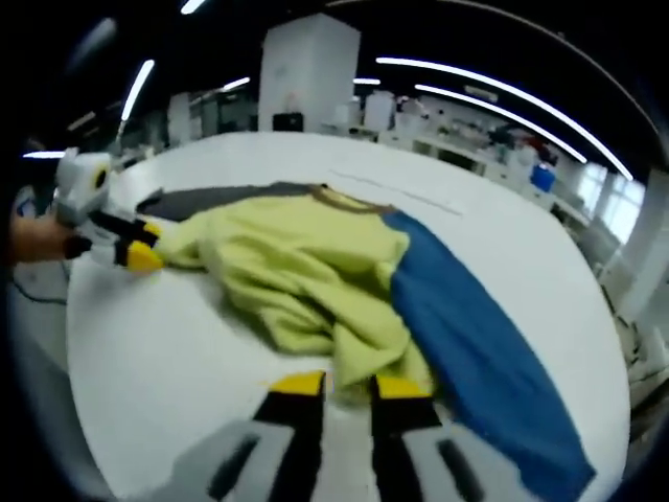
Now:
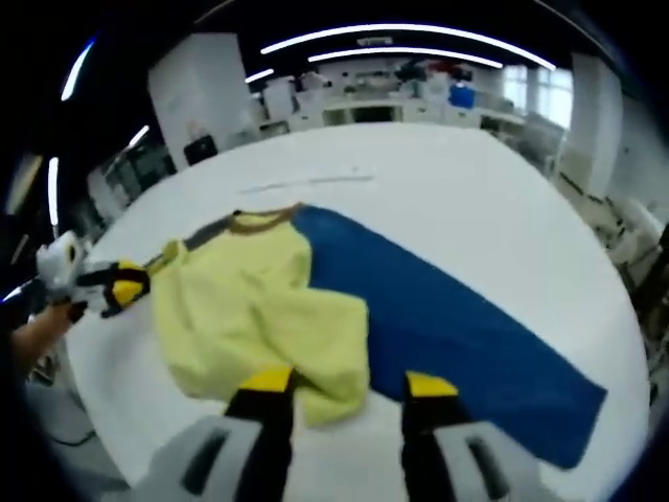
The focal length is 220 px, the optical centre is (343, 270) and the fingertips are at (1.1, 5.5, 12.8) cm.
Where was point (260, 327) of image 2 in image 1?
[321, 290]
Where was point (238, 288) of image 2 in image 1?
[310, 248]
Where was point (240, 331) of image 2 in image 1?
[300, 284]
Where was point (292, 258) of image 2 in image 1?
[376, 247]
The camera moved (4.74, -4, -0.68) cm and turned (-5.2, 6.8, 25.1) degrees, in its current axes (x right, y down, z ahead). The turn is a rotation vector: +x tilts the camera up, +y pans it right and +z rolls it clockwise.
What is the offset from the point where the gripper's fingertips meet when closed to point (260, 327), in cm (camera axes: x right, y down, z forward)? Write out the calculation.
Same point in image 1: (321, 290)
Lens distortion: too large to triangulate
Depth ≈ 16.1 cm
Right of the camera ≈ -6.5 cm
Down from the camera ≈ 4.5 cm
Offset = (right, down, depth) - fingertips = (-6.5, 4.5, 16.1) - (1.1, 5.5, 12.8) = (-7.6, -1.0, 3.3) cm
Between the fingers? no
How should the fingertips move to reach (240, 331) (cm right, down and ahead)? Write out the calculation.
Same point in image 1: (300, 284)
Lens distortion: too large to triangulate
Depth ≈ 15.6 cm
Right of the camera ≈ -8.1 cm
Down from the camera ≈ 4.8 cm
Offset = (right, down, depth) - fingertips = (-8.1, 4.8, 15.6) - (1.1, 5.5, 12.8) = (-9.2, -0.7, 2.8) cm
Between the fingers? no
